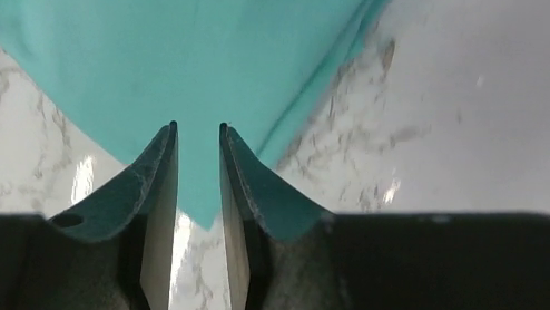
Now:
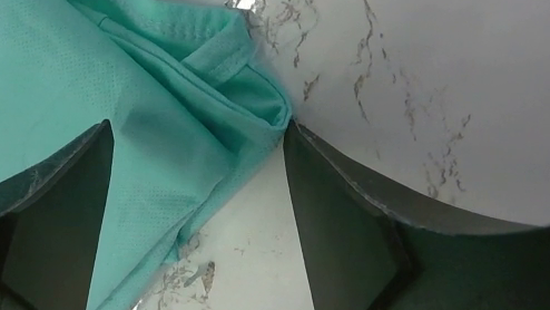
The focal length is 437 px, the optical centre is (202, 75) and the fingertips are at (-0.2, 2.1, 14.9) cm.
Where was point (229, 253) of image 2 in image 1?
[410, 28]
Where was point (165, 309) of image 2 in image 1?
[338, 103]
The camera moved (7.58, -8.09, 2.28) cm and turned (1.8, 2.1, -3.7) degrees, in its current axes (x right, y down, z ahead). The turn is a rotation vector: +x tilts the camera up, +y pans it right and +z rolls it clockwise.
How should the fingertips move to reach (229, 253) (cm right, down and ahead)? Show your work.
In image 1: (410, 28)
Lens distortion: small
Without the rotation = (410, 28) rotated by (-1.8, -2.1, 3.7) degrees = (392, 55)
Disparity in y = 55 - 253 = -198 px
Pixels from centre = 55 - 75 = -20 px
Depth = (focal length * move down - pixels from centre * move ahead) / disparity = (437 * (-8.09) - (-20) * 2.28) / (-198) = (-3535.33 - (-45.6)) / (-198) = -3489.73 / (-198) = 17.6 cm
Right of the camera = (x - centre x) * depth / focal length = (229 - 202) * 17.6 / 437 = 1.1 cm
Down from the camera = (y - centre y) * depth / focal length = (253 - 75) * 17.6 / 437 = 7.2 cm
Offset = (right, down, depth) - fingertips = (1.1, 7.2, 17.6) - (-0.2, 2.1, 14.9) = (1.3, 5.1, 2.7) cm
Between the fingers? no
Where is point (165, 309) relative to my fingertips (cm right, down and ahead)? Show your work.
In image 1: (338, 103)
Lens distortion: small
Without the rotation = (338, 103) rotated by (-1.8, -2.1, 3.7) degrees = (318, 125)
Disparity in y = 125 - 309 = -184 px
Pixels from centre = 125 - 75 = 50 px
Depth = (focal length * move down - pixels from centre * move ahead) / disparity = (437 * (-8.09) - 50 * 2.28) / (-184) = (-3535.33 - 114) / (-184) = -3649.33 / (-184) = 19.8 cm
Right of the camera = (x - centre x) * depth / focal length = (165 - 202) * 19.8 / 437 = -1.7 cm
Down from the camera = (y - centre y) * depth / focal length = (309 - 75) * 19.8 / 437 = 10.6 cm
Offset = (right, down, depth) - fingertips = (-1.7, 10.6, 19.8) - (-0.2, 2.1, 14.9) = (-1.5, 8.5, 4.9) cm
Between the fingers? no
